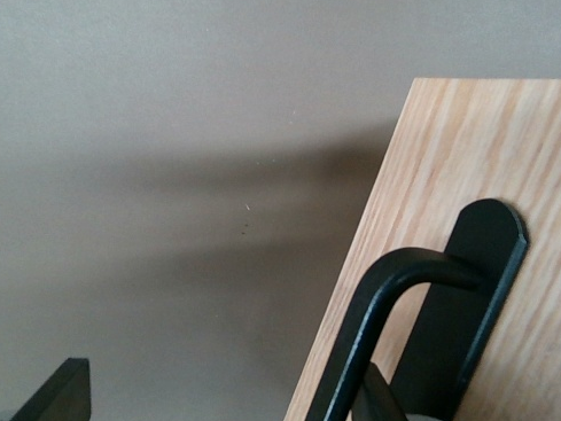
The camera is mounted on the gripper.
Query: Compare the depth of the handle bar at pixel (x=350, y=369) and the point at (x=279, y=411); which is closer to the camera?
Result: the handle bar at pixel (x=350, y=369)
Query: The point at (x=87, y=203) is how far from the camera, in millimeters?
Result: 349 mm
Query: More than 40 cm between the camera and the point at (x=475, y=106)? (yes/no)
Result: no
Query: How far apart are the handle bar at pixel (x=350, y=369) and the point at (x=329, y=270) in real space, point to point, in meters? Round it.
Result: 0.29 m
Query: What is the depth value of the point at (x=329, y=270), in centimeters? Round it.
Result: 42 cm
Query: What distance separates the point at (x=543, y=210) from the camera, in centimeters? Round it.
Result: 14 cm
